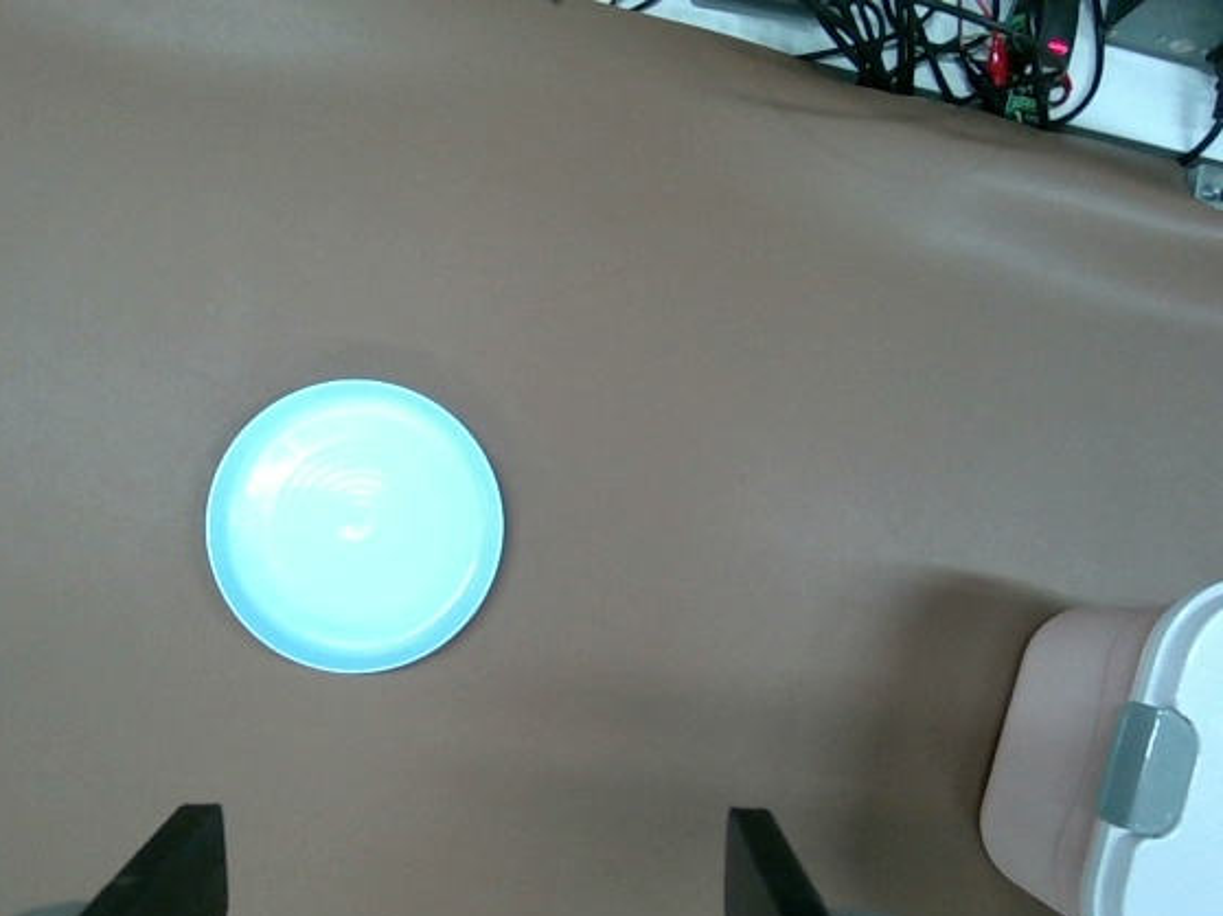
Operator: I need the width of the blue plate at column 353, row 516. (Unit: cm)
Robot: about 19 cm
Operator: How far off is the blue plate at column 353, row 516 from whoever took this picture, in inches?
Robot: about 22 in
